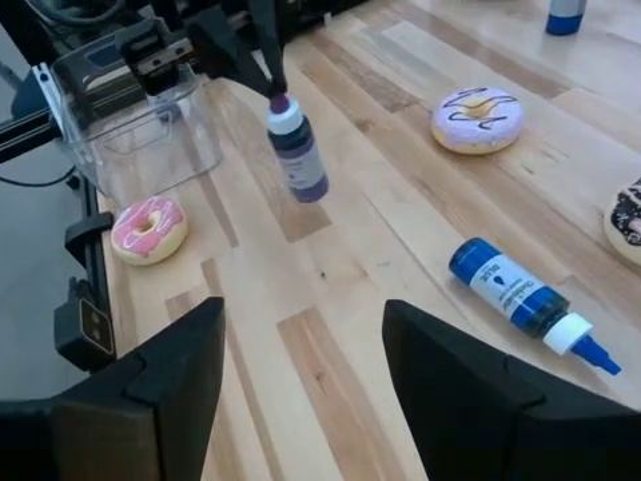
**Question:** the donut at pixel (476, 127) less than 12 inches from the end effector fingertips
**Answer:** No

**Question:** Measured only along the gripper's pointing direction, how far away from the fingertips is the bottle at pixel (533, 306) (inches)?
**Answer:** 6.2

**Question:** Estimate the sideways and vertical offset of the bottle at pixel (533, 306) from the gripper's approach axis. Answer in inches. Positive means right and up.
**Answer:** [6.6, -3.3]

